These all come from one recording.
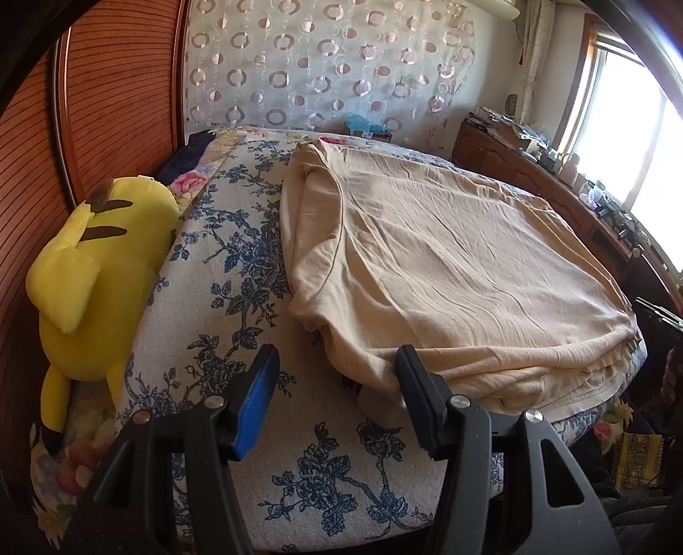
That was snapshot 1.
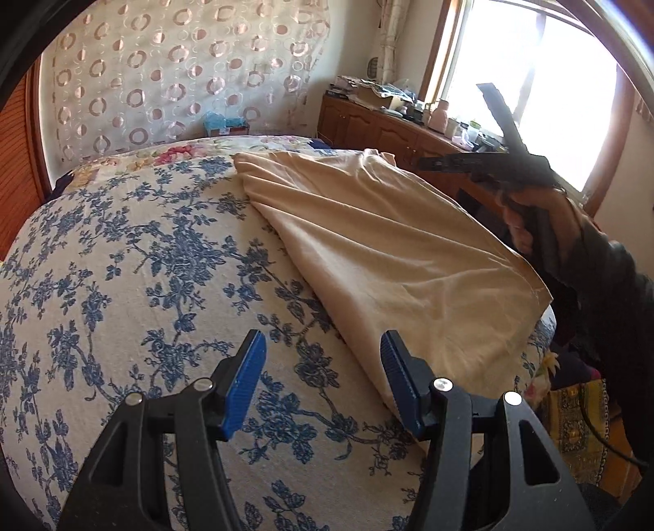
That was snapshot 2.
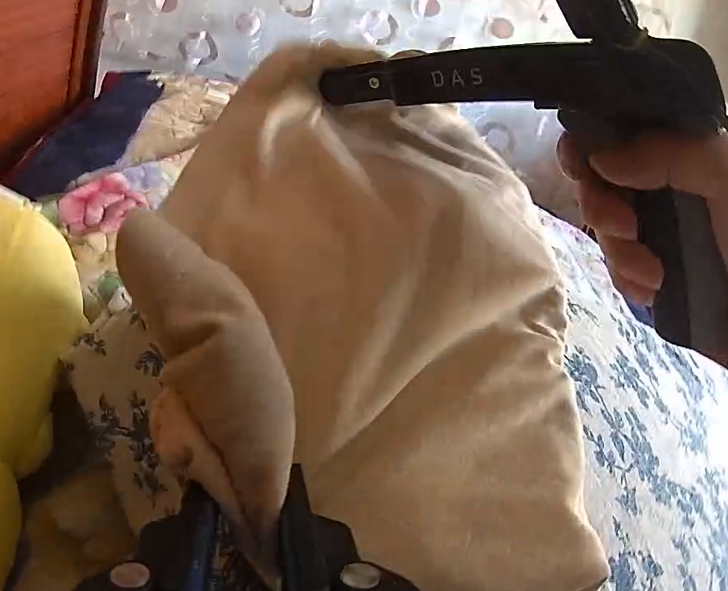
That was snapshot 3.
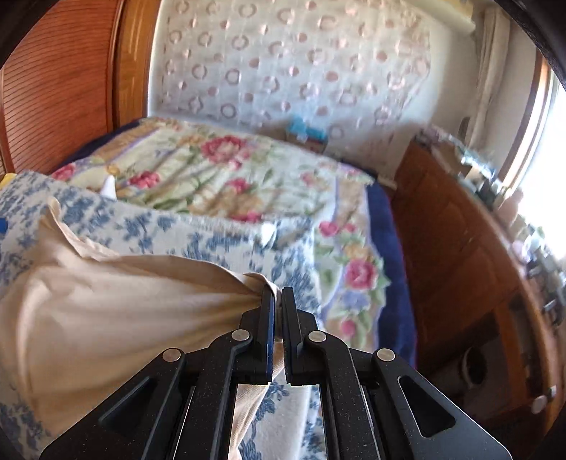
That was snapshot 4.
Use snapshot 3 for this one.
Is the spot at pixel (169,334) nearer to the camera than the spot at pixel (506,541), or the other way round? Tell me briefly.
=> That's the spot at pixel (169,334).
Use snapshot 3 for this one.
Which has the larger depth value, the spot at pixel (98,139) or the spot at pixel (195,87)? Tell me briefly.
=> The spot at pixel (195,87) is farther.
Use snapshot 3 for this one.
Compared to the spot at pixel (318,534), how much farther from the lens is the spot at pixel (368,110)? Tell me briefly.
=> 11.0 centimeters farther.
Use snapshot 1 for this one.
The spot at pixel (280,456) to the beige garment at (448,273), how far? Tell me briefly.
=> The distance is about 16.4 centimeters.
